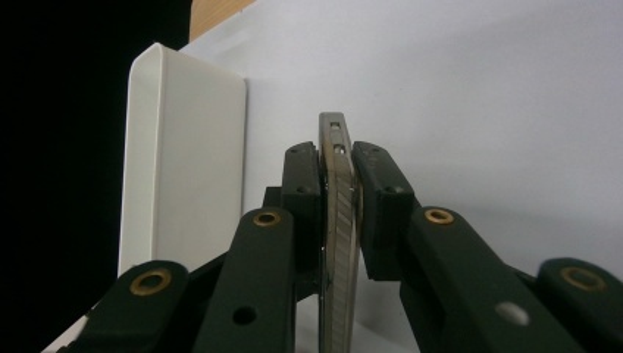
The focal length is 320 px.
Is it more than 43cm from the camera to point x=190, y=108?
No.
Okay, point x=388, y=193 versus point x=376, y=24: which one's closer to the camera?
point x=388, y=193
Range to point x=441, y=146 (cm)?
19.2
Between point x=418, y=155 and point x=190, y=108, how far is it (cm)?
20.7
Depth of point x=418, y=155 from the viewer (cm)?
20.3
